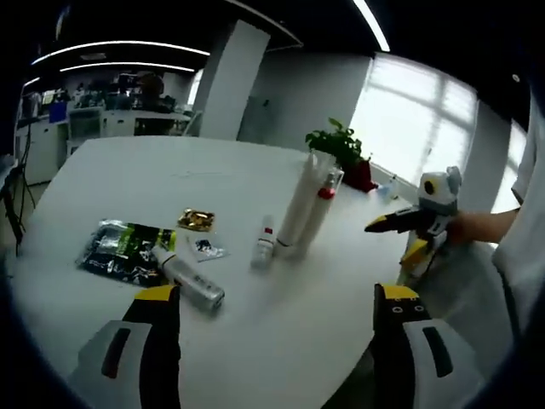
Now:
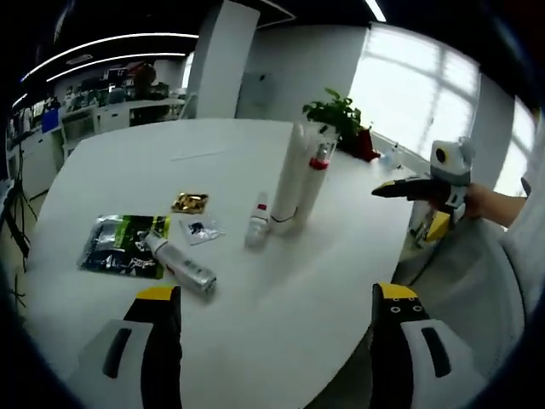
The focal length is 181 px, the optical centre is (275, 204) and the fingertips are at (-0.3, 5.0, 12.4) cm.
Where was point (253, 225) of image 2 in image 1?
[260, 247]
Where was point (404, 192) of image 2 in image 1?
[394, 226]
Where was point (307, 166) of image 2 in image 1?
[316, 195]
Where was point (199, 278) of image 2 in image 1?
[209, 293]
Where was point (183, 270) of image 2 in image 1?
[193, 285]
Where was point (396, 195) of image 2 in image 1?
[387, 230]
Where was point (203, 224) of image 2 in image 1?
[209, 242]
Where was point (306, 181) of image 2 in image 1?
[313, 208]
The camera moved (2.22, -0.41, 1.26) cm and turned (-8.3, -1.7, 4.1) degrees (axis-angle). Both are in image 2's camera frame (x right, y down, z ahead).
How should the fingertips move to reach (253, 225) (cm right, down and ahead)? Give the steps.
Match in image 1: (260, 247)
Lens distortion: small
Without the rotation = (260, 247) rotated by (8.3, 1.7, -4.1) degrees = (268, 221)
Disparity in x = 268 - 253 = 15 px
Pixels from centre = 268 - 275 = -7 px
Depth = (focal length · move right - pixels from centre · move ahead) / disparity = (181 · 2.22 - (-7) · 1.26) / 15 = (401.82 - (-8.82)) / 15 = 410.64 / 15 = 27.4 cm
Right of the camera = (x - centre x) · depth / focal length = (253 - 275) · 27.4 / 181 = -3.3 cm
Down from the camera = (y - centre y) · depth / focal length = (225 - 204) · 27.4 / 181 = 3.2 cm
Offset = (right, down, depth) - fingertips = (-3.3, 3.2, 27.4) - (-0.3, 5.0, 12.4) = (-3.0, -1.8, 15.0) cm
Between the fingers? no
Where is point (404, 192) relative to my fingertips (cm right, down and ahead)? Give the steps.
Match in image 1: (394, 226)
Lens distortion: too large to triangulate
Depth by eye ≈ 25.1 cm
Right of the camera ≈ 21.9 cm
Down from the camera ≈ -1.9 cm
Offset = (right, down, depth) - fingertips = (21.9, -1.9, 25.1) - (-0.3, 5.0, 12.4) = (22.2, -6.9, 12.7) cm
Between the fingers? no
